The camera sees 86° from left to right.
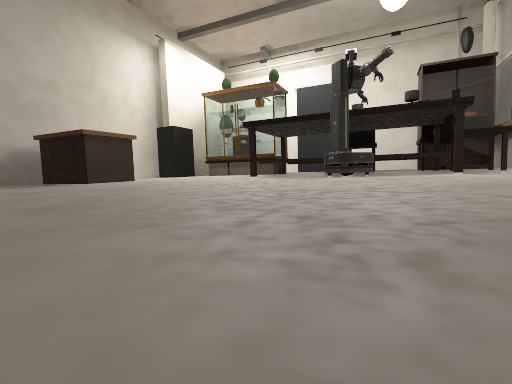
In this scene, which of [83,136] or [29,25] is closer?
[83,136]

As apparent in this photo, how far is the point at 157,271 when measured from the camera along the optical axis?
0.272m

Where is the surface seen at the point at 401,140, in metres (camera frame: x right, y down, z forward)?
(3.200, -1.133, 6.090)

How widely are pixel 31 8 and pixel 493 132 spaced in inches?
232.92

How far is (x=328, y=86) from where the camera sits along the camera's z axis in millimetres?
6567

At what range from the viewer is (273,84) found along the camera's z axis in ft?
16.713

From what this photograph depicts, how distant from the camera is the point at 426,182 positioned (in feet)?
4.898

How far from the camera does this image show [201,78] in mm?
6335

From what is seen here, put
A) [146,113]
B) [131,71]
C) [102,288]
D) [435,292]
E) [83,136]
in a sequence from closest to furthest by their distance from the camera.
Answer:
[435,292] → [102,288] → [83,136] → [131,71] → [146,113]

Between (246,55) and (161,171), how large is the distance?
4.094 m

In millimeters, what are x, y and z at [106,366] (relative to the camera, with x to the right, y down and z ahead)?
(-75, 88, 140)

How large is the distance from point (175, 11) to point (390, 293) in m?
6.437

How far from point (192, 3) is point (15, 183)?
4.158m

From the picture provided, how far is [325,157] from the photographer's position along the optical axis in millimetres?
3147

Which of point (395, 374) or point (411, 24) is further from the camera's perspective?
point (411, 24)

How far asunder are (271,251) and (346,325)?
16.2 cm

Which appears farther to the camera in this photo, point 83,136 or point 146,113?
point 146,113

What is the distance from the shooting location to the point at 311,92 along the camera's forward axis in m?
6.743

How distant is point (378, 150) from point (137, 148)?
5.123 metres

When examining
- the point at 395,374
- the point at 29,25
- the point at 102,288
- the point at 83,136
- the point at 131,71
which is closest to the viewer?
the point at 395,374

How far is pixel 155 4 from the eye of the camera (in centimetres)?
508.1

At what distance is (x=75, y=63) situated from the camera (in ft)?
13.501

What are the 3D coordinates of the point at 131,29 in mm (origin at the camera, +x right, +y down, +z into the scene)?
(-2260, -2950, 5028)
